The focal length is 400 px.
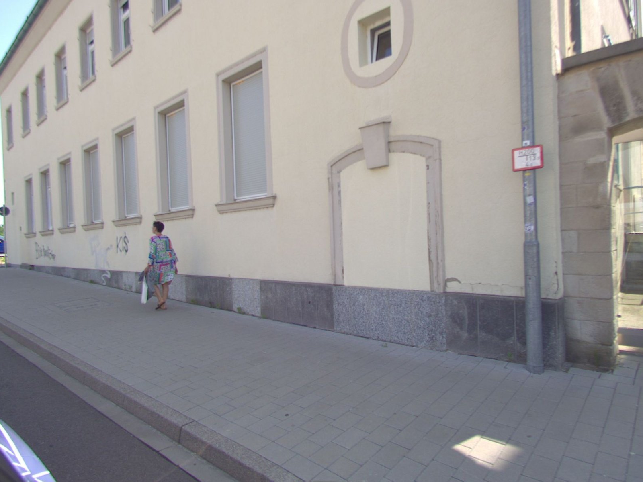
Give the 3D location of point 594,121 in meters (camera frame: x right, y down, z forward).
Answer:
(2.46, -1.05, 3.57)

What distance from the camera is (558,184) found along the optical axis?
364 centimetres

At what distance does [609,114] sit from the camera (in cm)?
346

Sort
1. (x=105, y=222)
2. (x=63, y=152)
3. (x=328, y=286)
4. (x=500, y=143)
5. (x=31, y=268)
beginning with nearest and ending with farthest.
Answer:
(x=500, y=143) < (x=328, y=286) < (x=105, y=222) < (x=63, y=152) < (x=31, y=268)

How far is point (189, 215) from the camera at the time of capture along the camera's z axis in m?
7.97

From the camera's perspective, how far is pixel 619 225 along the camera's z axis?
138 inches

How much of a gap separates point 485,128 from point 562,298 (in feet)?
5.77

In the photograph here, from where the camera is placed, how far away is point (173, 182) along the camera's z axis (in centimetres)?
885

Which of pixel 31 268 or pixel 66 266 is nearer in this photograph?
pixel 66 266

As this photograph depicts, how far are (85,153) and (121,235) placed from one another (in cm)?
359

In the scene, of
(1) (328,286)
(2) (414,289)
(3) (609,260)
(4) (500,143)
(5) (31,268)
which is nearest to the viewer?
(3) (609,260)

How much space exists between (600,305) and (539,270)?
2.14ft

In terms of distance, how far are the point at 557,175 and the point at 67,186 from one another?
14.8 m

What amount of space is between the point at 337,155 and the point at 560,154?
2585 millimetres

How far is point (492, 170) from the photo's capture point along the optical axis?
403 cm

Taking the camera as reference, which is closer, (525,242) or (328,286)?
(525,242)

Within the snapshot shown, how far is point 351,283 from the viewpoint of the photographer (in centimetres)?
526

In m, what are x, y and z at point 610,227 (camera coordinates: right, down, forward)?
(2.58, -0.12, 3.54)

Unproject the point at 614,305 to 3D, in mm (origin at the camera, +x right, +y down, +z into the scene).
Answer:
(2581, 550, 3501)

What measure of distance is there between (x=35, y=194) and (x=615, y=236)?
18.6 metres

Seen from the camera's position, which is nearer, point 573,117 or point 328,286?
point 573,117

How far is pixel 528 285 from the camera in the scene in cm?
380

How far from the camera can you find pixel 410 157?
4.62m
